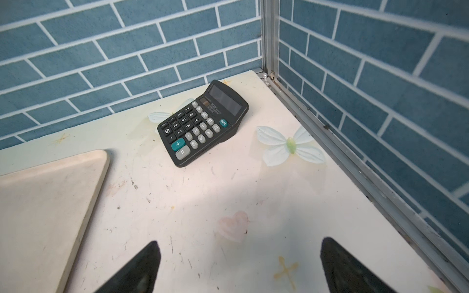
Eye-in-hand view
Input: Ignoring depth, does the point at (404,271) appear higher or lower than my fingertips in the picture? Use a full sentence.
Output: In the picture, the point at (404,271) appears lower than the fingertips.
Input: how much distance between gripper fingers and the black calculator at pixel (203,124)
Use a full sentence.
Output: The black calculator at pixel (203,124) sits 218 mm from the gripper's fingertips.
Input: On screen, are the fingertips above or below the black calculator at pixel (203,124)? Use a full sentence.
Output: In the picture, the fingertips are below the black calculator at pixel (203,124).
